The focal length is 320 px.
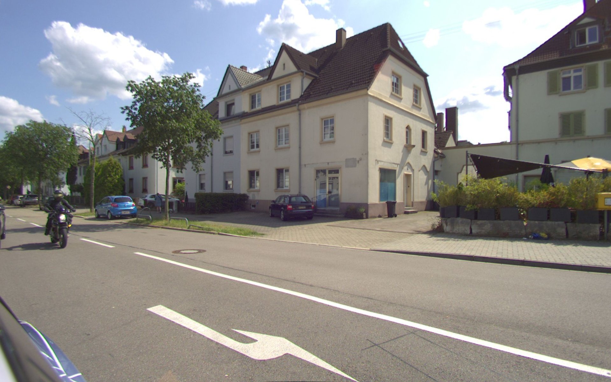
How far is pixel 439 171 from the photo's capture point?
27.0 m

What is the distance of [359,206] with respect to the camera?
18.0m

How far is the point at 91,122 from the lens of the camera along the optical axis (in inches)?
901

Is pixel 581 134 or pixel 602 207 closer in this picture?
pixel 602 207

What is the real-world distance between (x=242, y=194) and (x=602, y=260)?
21.8 m

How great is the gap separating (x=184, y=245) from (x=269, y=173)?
14.3 m

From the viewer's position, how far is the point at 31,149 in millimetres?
37783

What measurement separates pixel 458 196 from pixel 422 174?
12530mm

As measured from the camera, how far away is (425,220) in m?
17.5

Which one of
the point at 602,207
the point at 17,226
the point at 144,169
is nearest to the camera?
the point at 602,207

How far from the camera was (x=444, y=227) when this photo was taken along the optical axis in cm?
1224

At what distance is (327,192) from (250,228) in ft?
22.8

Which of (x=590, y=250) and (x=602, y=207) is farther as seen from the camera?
(x=602, y=207)

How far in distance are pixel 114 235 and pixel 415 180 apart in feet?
61.8

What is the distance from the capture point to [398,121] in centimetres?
2086

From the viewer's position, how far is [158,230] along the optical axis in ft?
47.2

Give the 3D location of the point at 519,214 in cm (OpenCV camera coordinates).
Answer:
(721, 77, 1049)

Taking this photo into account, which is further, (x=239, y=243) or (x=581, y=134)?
(x=581, y=134)

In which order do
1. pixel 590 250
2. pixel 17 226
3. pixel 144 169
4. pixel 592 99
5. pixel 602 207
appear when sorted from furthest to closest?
pixel 144 169 > pixel 592 99 > pixel 17 226 > pixel 602 207 > pixel 590 250

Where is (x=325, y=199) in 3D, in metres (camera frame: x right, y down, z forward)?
(1.57, 0.59, 20.15)

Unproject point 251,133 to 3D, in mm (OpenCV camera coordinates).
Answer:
(-3857, -4334, 25080)

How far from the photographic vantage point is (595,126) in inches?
821

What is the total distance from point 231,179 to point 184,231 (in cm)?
1334
